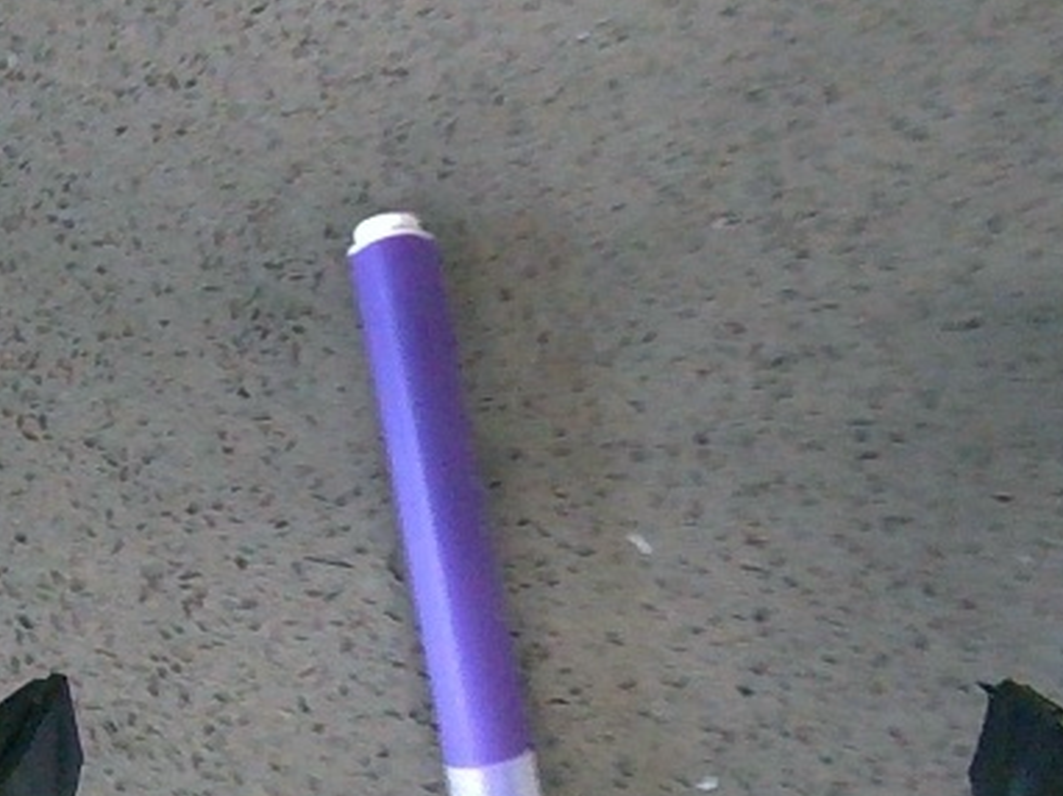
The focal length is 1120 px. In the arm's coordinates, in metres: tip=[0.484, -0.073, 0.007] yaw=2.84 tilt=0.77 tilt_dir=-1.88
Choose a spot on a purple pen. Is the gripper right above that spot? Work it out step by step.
Purple pen: pixel (452, 566)
Going straight down, the gripper lands at: (453, 743)
Error right in the image ≈ -0.002 m
Error up in the image ≈ 0.029 m
Image right, in the arm's axes = (cos(yaw), sin(yaw)) = (cos(2.84), sin(2.84)) = (-0.955, 0.297)
Image up, in the arm's axes = (-sin(yaw), cos(yaw)) = (-0.297, -0.955)
Move = error right * image right + error up * image up = -0.002 * (-0.955, 0.297) + 0.029 * (-0.297, -0.955) = (-0.007, -0.028) m
Goal = tip + move = (0.484, -0.073) + (-0.007, -0.028) = (0.477, -0.101) m
Length of the move = sqrt((-0.007)^2 + (-0.028)^2) = 0.029 m
Lined up (within 0.02 m)? 0.029 >= 0.02, so no
